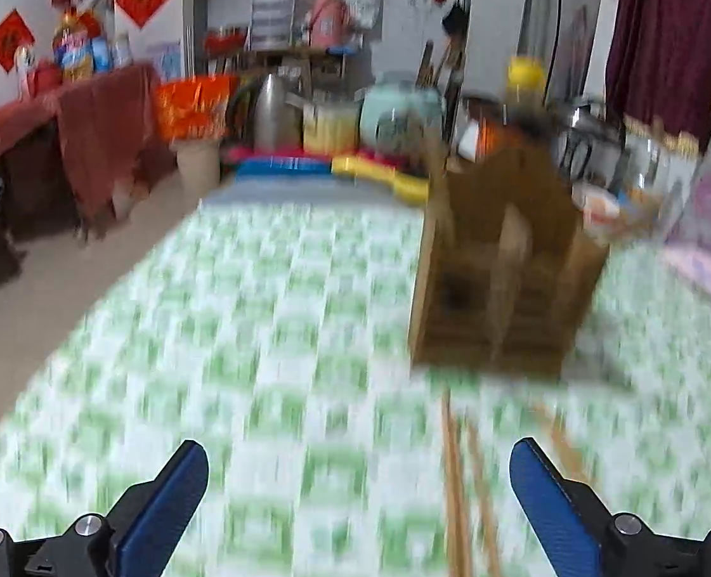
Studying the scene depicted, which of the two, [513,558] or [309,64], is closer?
[513,558]

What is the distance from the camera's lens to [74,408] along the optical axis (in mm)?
248

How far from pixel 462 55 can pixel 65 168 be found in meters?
2.126

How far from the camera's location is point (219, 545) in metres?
0.178

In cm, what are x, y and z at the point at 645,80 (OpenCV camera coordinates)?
(81.5, -63.5, 77.0)

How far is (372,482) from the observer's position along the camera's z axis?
0.749ft

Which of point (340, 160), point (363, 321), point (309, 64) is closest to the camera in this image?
point (363, 321)

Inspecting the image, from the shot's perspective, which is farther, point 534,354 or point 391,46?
point 391,46

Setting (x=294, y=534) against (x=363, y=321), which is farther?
(x=363, y=321)

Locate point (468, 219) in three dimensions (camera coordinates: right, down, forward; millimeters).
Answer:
(94, -59, 314)

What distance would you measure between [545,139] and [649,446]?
286 millimetres

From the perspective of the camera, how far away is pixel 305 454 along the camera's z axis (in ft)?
0.797

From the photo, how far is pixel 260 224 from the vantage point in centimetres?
58.6

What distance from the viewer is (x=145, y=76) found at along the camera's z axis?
5.253 feet

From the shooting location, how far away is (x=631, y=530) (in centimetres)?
5.5

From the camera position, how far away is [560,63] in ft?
4.970

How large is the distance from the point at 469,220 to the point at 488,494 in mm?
214

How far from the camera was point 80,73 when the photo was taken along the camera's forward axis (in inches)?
45.90

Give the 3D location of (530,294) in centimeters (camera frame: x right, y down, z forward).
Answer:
(13.6, 0.2, 28.3)

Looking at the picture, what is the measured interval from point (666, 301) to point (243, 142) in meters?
1.066

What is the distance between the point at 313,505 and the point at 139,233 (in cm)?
173.4

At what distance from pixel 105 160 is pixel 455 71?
1.953m

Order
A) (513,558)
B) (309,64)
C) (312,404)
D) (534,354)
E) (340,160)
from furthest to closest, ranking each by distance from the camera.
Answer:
(309,64)
(340,160)
(534,354)
(312,404)
(513,558)
